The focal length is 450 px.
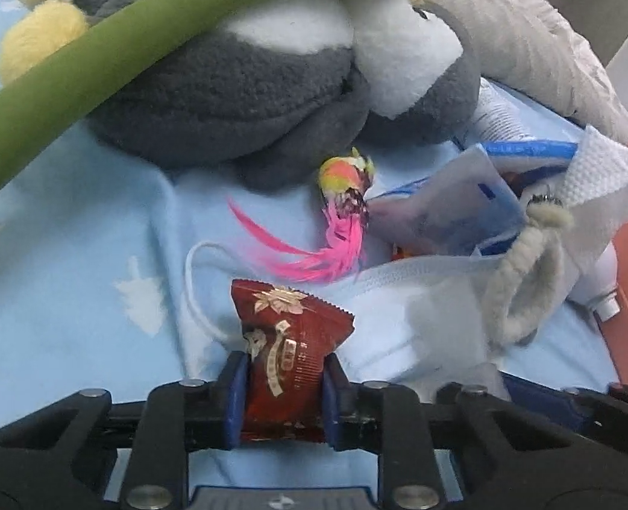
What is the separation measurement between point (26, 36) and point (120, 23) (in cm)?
4.5

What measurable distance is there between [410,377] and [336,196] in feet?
0.318

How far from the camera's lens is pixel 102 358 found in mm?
150

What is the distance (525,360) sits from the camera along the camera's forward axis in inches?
9.65

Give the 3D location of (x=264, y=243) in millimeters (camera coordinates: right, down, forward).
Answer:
(-23, -5, 213)

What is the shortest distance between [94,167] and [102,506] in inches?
7.01

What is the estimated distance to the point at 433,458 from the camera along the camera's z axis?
7.2 centimetres

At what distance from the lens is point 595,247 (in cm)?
24.1

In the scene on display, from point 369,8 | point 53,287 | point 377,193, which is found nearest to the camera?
point 53,287

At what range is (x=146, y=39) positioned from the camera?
5.78 inches

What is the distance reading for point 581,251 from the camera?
23.7 cm

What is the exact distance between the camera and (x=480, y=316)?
20.9 centimetres

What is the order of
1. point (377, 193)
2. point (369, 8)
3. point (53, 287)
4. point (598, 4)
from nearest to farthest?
point (53, 287)
point (369, 8)
point (377, 193)
point (598, 4)

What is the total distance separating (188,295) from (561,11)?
233.2 centimetres

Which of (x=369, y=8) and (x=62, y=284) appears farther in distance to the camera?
(x=369, y=8)

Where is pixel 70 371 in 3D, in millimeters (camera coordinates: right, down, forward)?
(-87, 42, 141)

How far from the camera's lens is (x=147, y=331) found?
16.5cm

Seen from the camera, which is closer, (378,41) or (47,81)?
(47,81)

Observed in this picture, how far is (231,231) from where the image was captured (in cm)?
21.0

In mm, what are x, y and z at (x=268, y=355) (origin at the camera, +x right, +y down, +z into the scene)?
(-14, 31, 139)

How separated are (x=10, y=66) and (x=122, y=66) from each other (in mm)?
52

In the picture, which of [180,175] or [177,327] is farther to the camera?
[180,175]

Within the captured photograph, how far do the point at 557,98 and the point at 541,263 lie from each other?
0.482 metres
